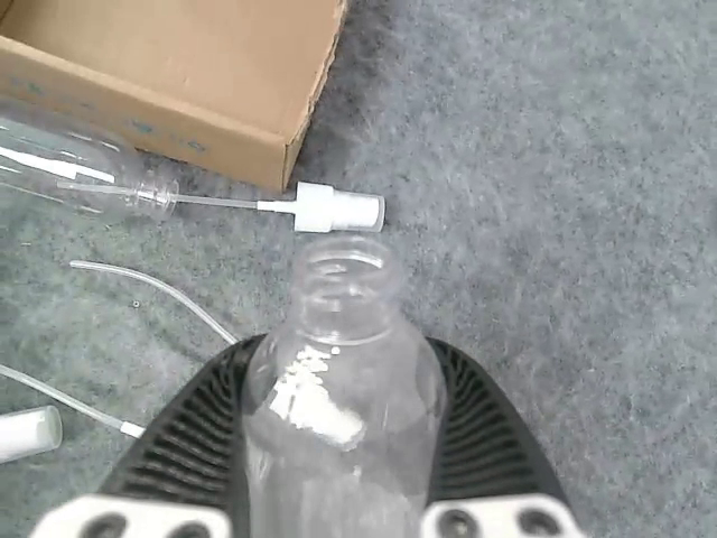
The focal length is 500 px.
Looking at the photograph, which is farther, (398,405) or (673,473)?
(673,473)

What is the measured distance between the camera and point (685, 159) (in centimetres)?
30.4

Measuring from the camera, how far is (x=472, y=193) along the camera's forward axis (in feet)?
0.893

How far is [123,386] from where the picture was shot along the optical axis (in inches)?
8.71

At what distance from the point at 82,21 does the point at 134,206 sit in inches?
4.08

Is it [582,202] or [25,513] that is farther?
[582,202]

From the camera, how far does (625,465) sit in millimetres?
253

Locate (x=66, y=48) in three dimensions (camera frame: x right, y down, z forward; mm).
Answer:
(-151, -110, 251)

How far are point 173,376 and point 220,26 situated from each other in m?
0.182

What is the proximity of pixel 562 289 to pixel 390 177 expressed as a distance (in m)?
0.109

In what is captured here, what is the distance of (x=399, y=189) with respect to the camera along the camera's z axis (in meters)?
0.266

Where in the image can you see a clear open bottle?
(337, 414)

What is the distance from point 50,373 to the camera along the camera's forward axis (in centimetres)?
21.8

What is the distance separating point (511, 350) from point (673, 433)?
9.6 cm

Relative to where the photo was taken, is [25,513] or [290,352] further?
[25,513]

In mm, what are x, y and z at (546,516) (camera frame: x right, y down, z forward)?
(27, 37, 77)

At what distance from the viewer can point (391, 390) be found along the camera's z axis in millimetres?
110

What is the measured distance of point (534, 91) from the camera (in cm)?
29.6
